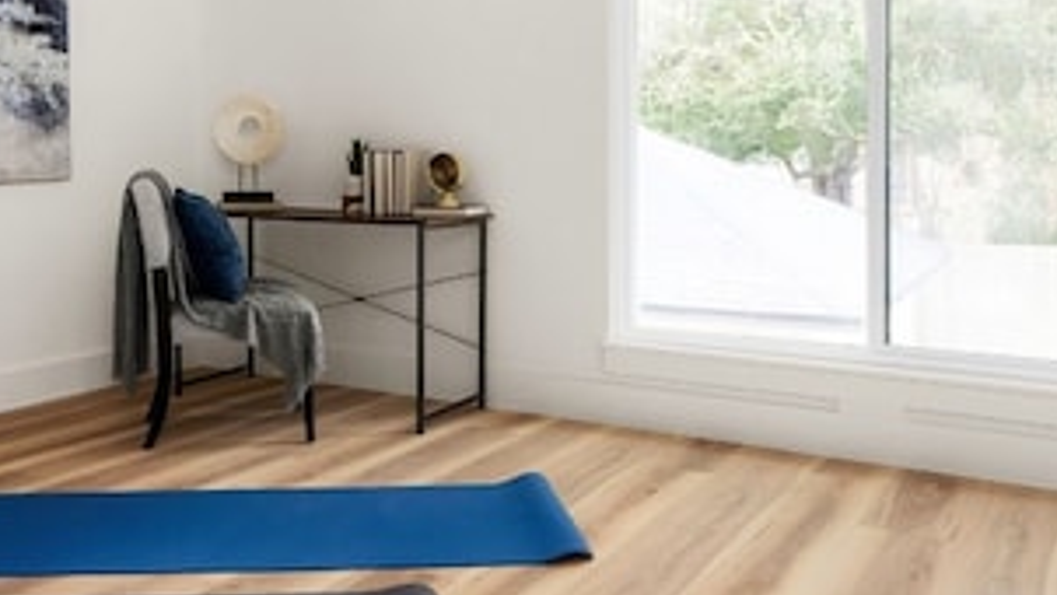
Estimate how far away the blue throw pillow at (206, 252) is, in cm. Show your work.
Edge pixels: (198, 193), (225, 302)
Real size: about 40.1 cm
Size in pixels = sqrt((225 - 198)^2 + (302 - 193)^2) = 112 px
Focal length: about 1130 px
Depth = focal length * real size / size in pixels = 1130 * 40.1 / 112 = 404.6 cm
